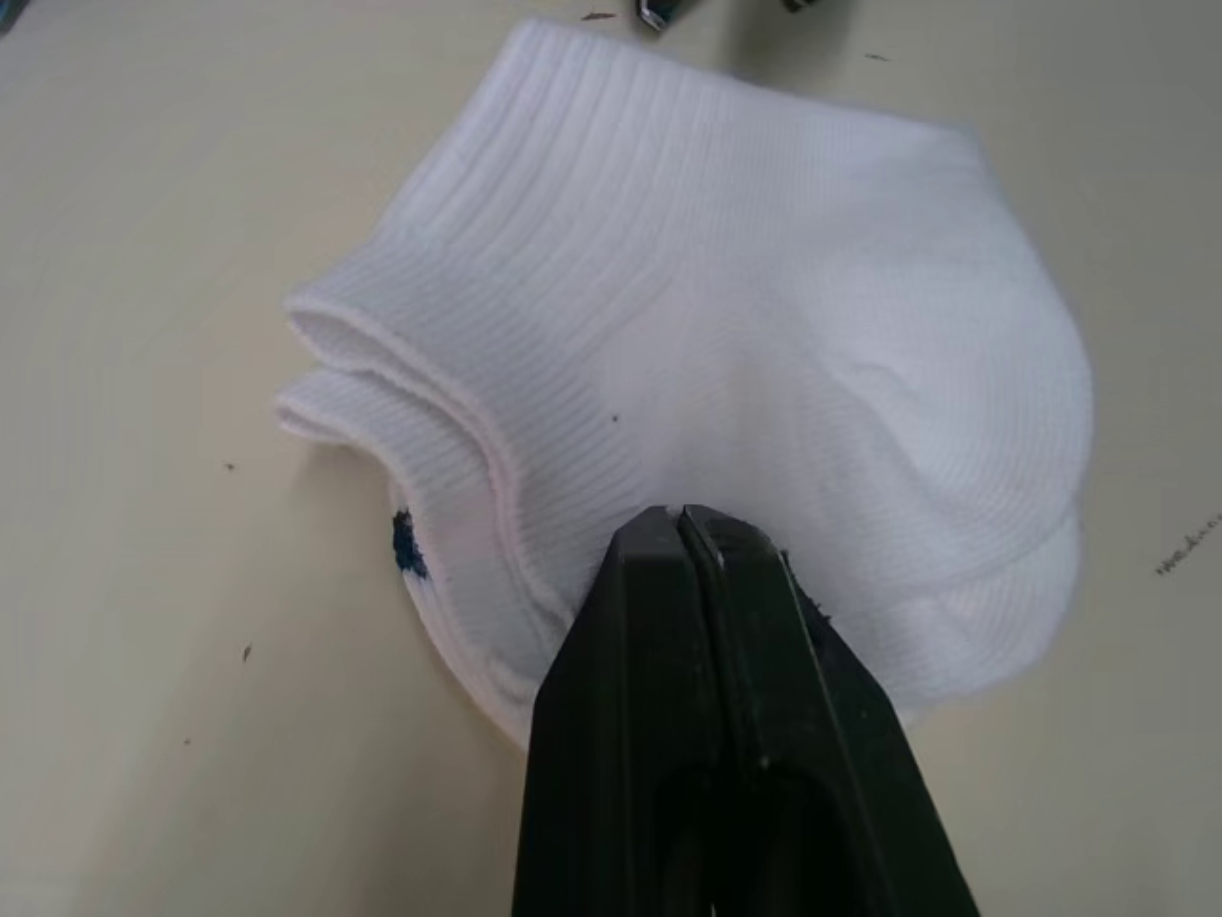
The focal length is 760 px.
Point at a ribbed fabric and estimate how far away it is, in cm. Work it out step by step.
Position in the image: (659, 281)
Endpoints: (282, 402), (1075, 335)
Size in pixels = sqrt((1075 - 282)**2 + (402 - 335)**2) = 796 px
True size ~ 11.0 cm
Depth = focal length * true size / size in pixels = 760 * 11.0 / 796 = 10.5 cm
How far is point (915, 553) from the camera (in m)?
0.092
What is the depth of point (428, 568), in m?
0.090
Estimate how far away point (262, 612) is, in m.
0.098
